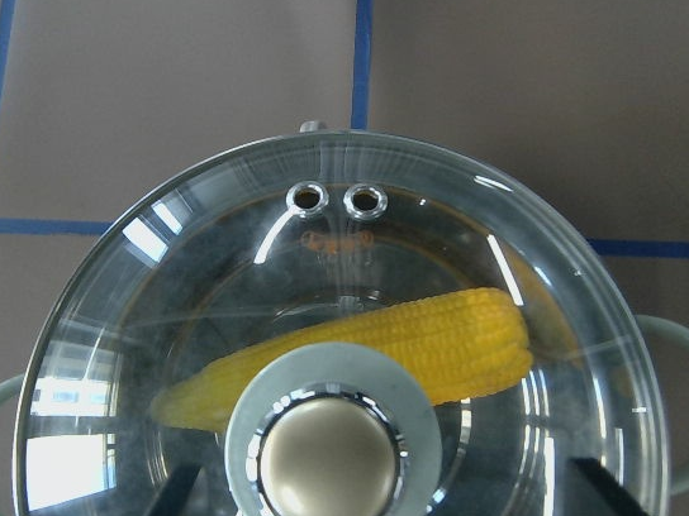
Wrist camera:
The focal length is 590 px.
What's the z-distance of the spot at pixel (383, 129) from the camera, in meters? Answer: 0.374 meters
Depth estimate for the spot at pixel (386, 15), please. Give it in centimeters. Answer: 38.4 centimeters
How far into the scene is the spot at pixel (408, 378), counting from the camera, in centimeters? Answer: 18.5 centimeters
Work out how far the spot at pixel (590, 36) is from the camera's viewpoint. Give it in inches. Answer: 14.9 inches
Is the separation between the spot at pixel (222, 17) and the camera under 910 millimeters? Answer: yes
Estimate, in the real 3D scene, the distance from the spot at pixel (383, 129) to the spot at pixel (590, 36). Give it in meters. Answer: 0.148 meters
